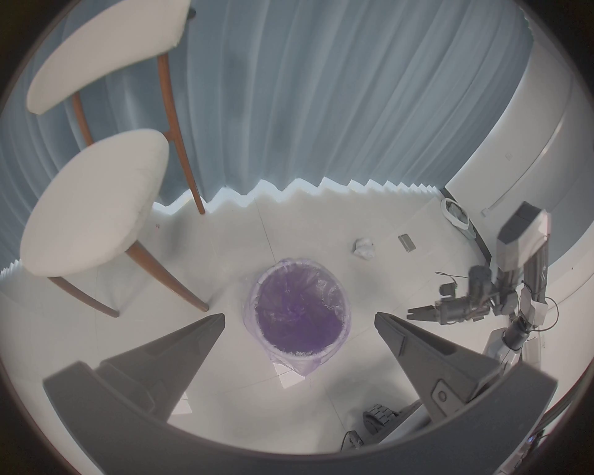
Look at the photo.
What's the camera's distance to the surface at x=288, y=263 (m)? The camera sees the surface at x=288, y=263 at a depth of 0.380 meters.
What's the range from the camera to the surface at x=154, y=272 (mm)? The range from the camera to the surface at x=154, y=272 is 221 millimeters.
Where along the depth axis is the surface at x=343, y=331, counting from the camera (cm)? Measured from the camera, the surface at x=343, y=331 is 32.1 centimeters away.
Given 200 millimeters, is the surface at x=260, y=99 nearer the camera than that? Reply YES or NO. NO
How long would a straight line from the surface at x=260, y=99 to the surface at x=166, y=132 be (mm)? In the real scene, the surface at x=260, y=99 and the surface at x=166, y=132 are separated by 312 millimeters, point to point.
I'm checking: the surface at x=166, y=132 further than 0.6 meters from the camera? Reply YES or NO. NO
